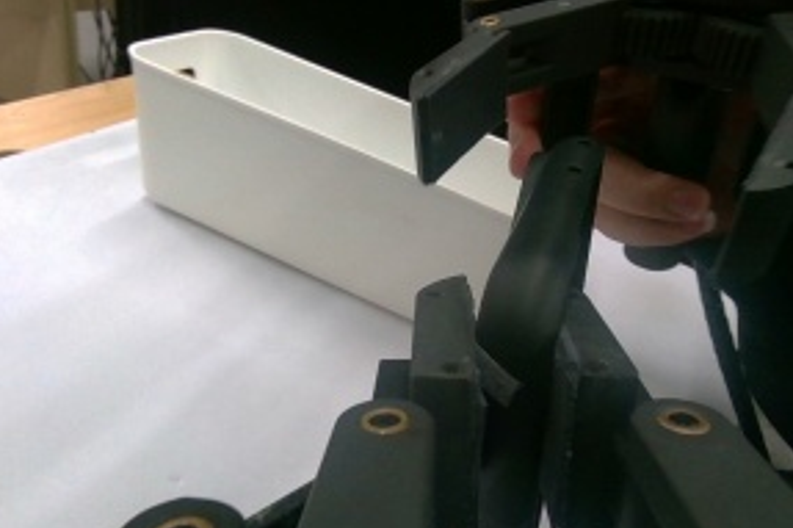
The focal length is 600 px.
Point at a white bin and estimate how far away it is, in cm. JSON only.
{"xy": [277, 145], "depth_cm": 32.5}
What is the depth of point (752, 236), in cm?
11.3
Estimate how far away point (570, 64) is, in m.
0.173
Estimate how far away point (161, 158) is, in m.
0.359
